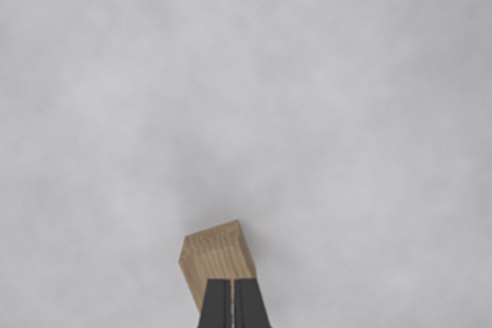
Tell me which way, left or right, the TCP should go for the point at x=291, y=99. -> Right
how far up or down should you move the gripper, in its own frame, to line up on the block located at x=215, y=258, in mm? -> Up: 6 mm
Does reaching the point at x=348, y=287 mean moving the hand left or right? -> Right
